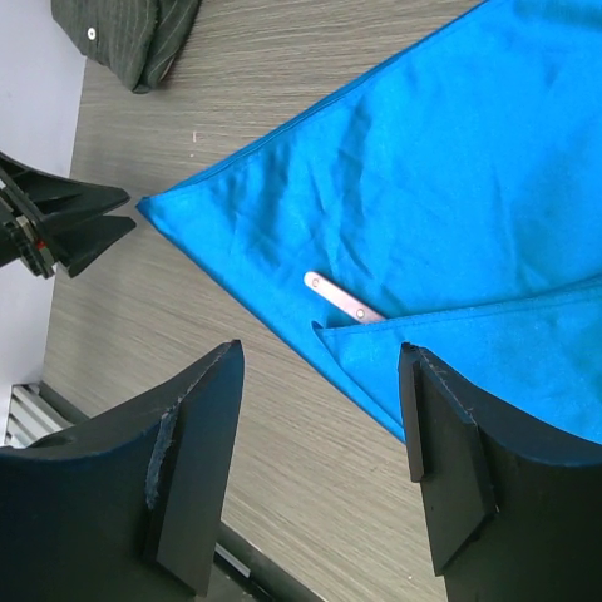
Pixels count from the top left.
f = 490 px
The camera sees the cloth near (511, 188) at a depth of twenty-nine centimetres.
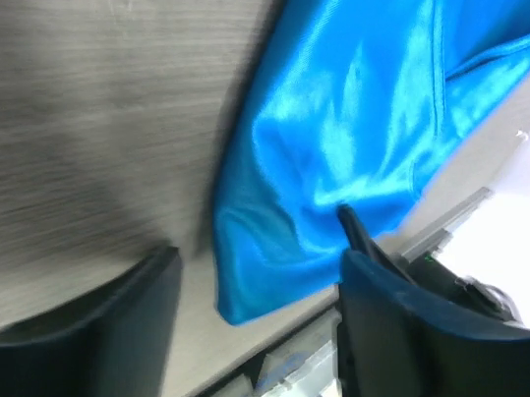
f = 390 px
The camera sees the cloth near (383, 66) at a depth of seventeen centimetres.
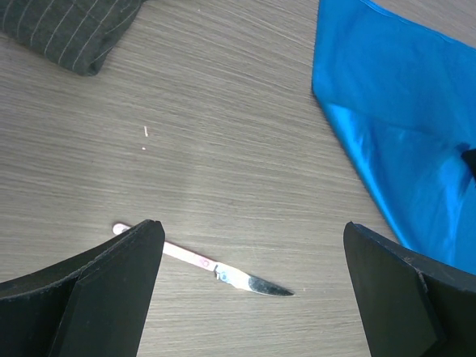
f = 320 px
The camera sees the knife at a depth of thirty-seven centimetres.
